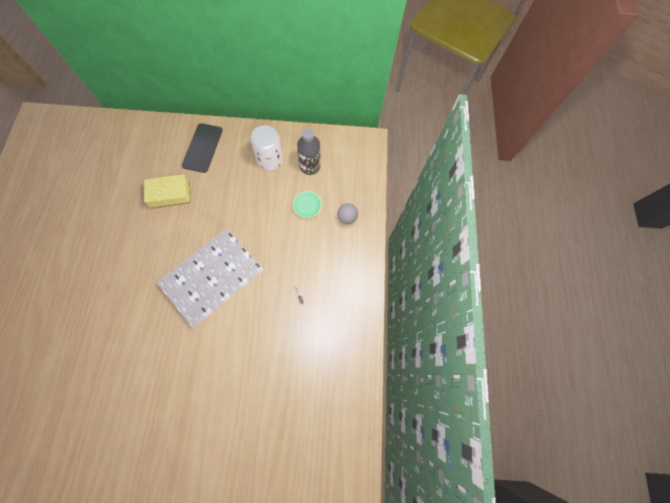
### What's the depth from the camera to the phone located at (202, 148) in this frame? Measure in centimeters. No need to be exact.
103

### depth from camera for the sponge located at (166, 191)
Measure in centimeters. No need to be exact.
95

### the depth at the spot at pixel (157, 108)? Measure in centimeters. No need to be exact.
144

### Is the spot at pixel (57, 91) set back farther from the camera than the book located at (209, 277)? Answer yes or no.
Yes

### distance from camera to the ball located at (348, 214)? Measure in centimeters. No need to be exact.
93

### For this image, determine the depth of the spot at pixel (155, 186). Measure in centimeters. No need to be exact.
95

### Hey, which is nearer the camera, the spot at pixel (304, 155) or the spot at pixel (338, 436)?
spot at pixel (338, 436)

